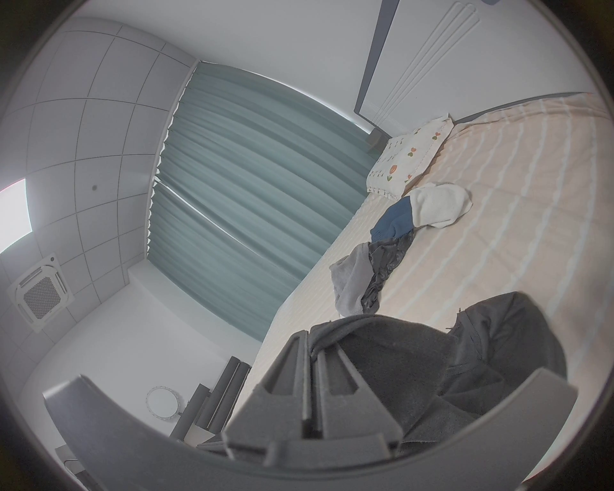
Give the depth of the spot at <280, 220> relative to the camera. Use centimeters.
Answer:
172.9 cm.
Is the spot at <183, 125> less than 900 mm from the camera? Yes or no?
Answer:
No.
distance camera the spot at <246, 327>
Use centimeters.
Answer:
250.3 cm.
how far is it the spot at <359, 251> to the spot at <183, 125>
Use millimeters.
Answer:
2410 mm.
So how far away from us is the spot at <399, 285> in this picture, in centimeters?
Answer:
39.3 cm.
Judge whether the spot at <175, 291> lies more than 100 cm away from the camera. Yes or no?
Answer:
Yes.
